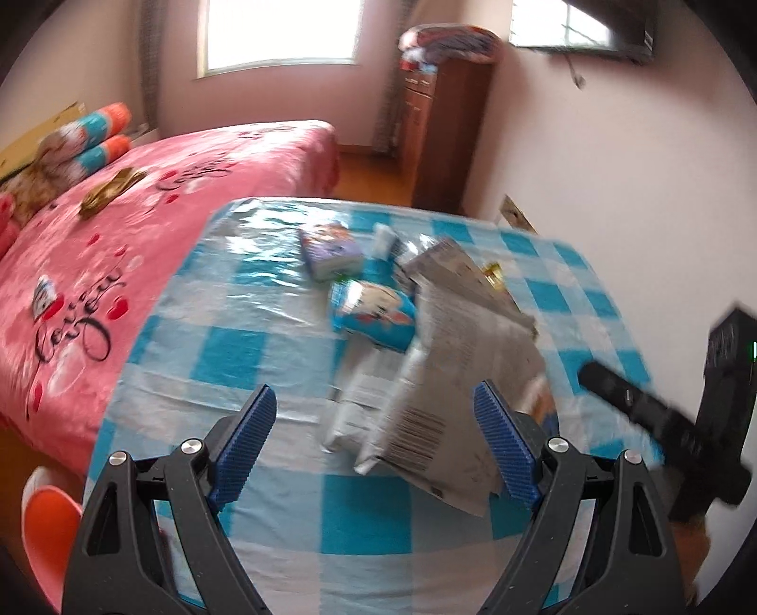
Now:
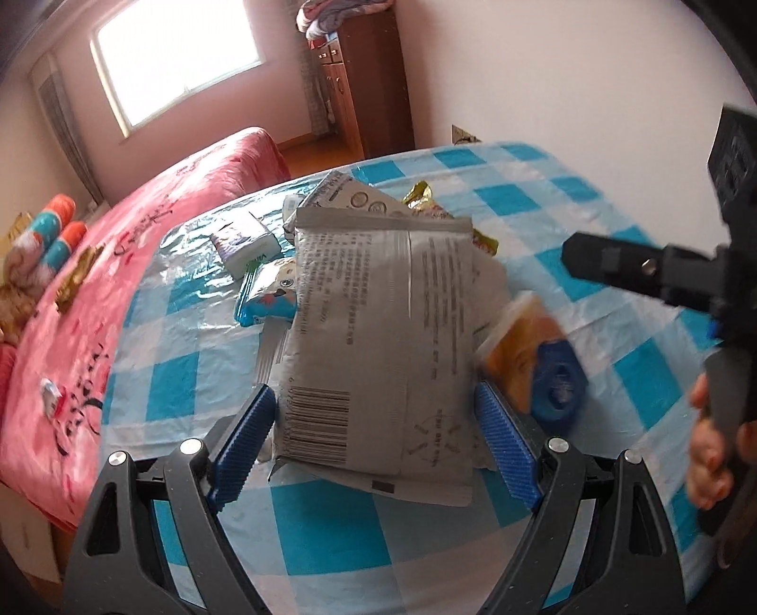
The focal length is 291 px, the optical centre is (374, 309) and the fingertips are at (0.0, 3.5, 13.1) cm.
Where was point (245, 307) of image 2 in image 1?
[340, 316]
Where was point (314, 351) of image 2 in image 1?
[431, 385]
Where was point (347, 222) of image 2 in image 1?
[459, 289]
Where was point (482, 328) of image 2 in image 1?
[521, 395]
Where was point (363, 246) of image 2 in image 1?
[472, 316]
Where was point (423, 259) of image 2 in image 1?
[505, 340]
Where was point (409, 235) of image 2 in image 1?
[498, 318]
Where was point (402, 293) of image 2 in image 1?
[491, 361]
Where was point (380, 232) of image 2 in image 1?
[480, 308]
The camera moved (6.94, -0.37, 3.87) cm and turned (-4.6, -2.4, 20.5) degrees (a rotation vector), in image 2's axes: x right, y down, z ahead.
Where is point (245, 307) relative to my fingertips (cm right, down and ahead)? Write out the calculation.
In image 1: (340, 316)
Lens distortion: too large to triangulate
Depth: about 17.7 cm
Right of the camera: about -8.4 cm
Down from the camera: about -0.1 cm
From the fingertips = (right, down, depth) - fingertips = (-8.4, -0.1, 17.7) - (0.0, 3.5, 13.1) = (-8.4, -3.6, 4.6) cm
Between the fingers? no
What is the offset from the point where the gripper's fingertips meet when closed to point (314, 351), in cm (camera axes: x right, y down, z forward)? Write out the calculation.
In image 1: (431, 385)
Lens distortion: small
Without the rotation = (431, 385) rotated by (4.6, 2.4, -20.5) degrees = (462, 335)
Disparity in x = 462 - 314 = 148 px
Pixels from centre = 462 - 374 = 88 px
Depth = (focal length * move right - pixels from centre * move ahead) / disparity = (291 * 6.94 - 88 * 3.87) / 148 = (2019.54 - 340.56) / 148 = 1678.98 / 148 = 11.3 cm
Right of the camera = (x - centre x) * depth / focal length = (314 - 374) * 11.3 / 291 = -2.3 cm
Down from the camera = (y - centre y) * depth / focal length = (351 - 309) * 11.3 / 291 = 1.6 cm
From the fingertips = (right, down, depth) - fingertips = (-2.3, 1.6, 11.3) - (0.0, 3.5, 13.1) = (-2.3, -1.9, -1.8) cm
Between the fingers? no
